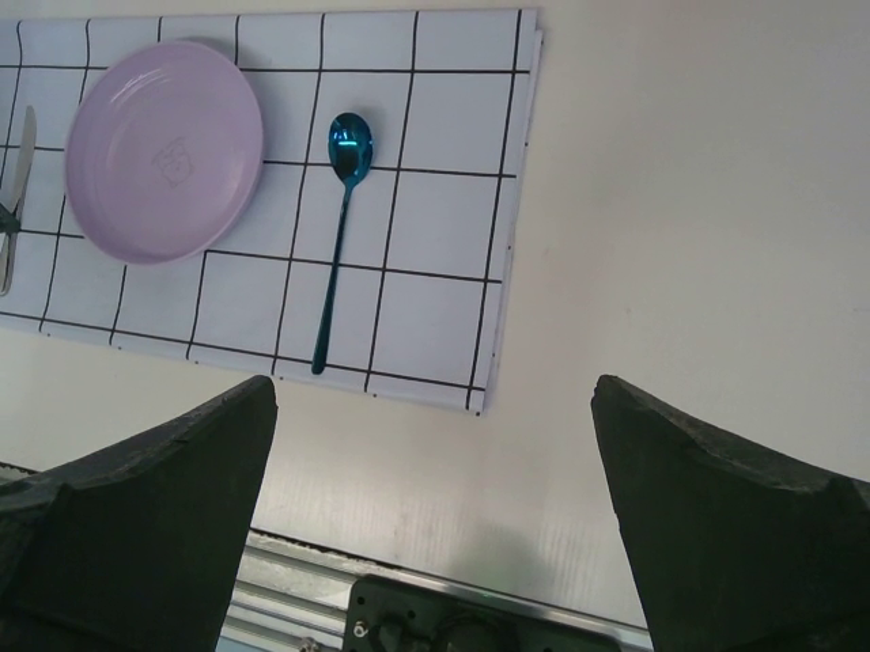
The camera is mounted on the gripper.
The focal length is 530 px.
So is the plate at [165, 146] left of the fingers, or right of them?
left
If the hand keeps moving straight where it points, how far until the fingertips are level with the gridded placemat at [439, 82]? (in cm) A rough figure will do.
34
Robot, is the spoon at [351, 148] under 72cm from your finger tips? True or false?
True
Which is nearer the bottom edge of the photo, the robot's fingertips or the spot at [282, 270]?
The robot's fingertips
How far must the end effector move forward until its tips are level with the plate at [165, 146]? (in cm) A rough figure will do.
34
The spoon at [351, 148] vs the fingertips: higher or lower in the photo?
Higher
